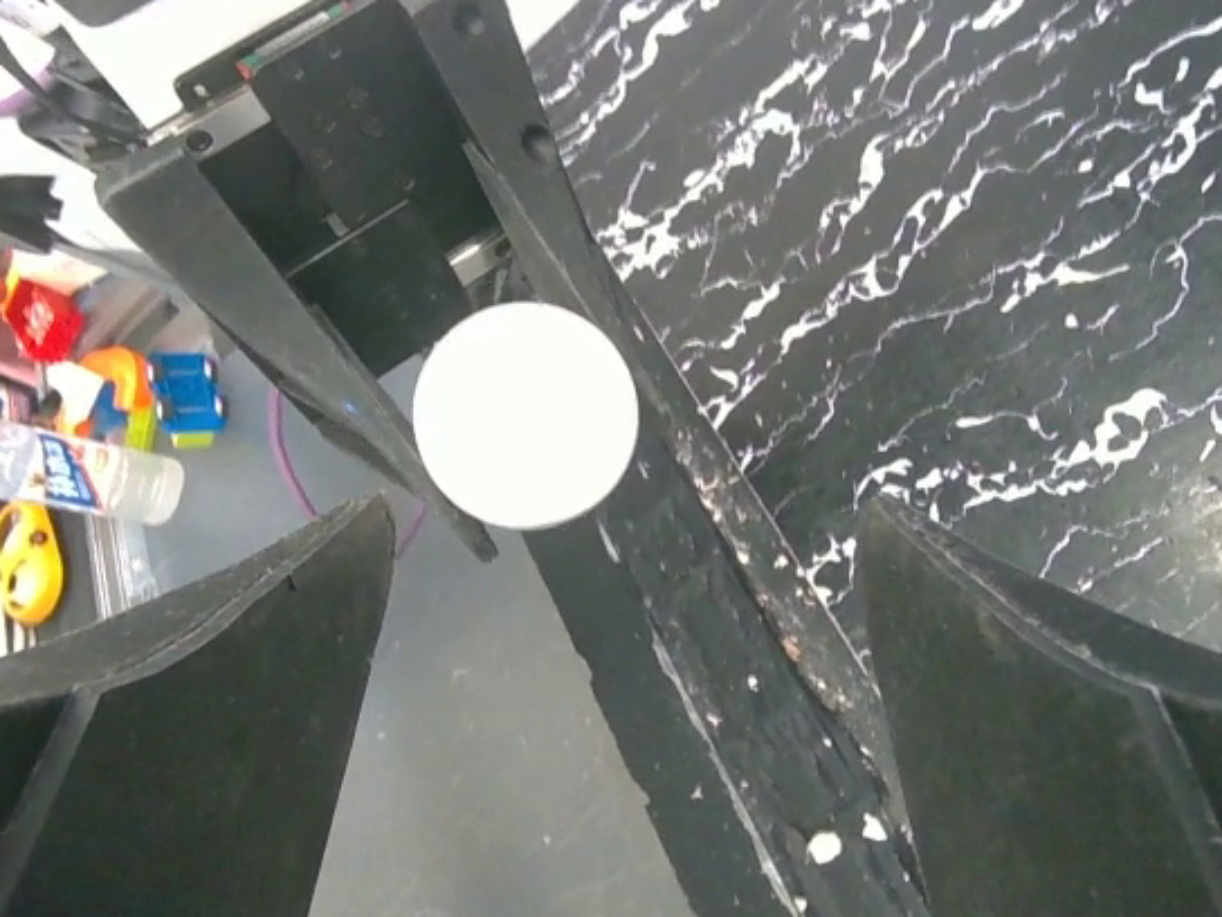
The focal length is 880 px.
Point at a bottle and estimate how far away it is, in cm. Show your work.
Position in the image: (12, 461)
Opposite edges: (47, 503), (58, 435)
Size in pixels = sqrt((58 - 47)^2 + (503 - 435)^2) = 69 px
Physical size: about 5.9 cm
Distance = focal length * physical size / size in pixels = 880 * 5.9 / 69 = 75.2 cm
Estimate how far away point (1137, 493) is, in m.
0.43
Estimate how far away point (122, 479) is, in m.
0.79
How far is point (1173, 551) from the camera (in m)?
0.41
